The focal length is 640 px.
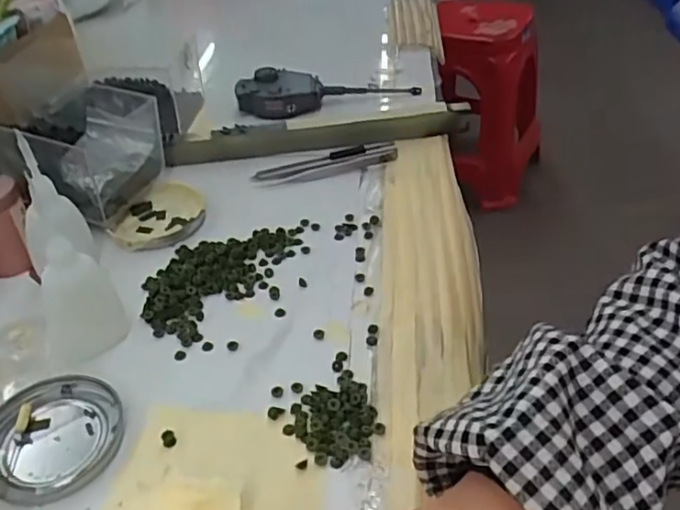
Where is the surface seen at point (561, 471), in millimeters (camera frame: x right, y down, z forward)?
(86, 85, 253)

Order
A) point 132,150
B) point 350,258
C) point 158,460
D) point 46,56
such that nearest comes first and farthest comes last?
point 158,460, point 350,258, point 132,150, point 46,56

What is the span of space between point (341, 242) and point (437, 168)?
0.420 feet

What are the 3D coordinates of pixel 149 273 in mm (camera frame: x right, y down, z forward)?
(-141, 14, 467)

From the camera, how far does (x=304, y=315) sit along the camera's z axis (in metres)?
0.428

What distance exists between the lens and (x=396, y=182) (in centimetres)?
54.2

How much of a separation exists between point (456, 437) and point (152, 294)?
0.828 feet

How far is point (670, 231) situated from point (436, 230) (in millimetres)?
2390

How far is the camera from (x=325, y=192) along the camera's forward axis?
54.5 centimetres

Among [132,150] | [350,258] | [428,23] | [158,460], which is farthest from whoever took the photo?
[428,23]

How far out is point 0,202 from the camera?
0.441 metres

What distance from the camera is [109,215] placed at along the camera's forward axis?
0.514m

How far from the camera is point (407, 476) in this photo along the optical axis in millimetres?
332

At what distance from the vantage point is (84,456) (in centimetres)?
34.7

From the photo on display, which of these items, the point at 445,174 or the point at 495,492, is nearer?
the point at 495,492

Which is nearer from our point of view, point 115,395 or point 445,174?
point 115,395

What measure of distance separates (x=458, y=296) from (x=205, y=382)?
175 millimetres

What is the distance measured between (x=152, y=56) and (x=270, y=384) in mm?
776

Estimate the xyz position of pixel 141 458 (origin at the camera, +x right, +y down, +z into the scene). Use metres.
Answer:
(-0.108, 0.111, 0.345)

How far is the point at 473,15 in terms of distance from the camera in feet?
6.378

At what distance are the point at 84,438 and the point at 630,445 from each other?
280mm

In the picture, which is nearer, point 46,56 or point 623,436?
point 623,436

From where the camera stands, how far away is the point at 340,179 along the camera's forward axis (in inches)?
22.05
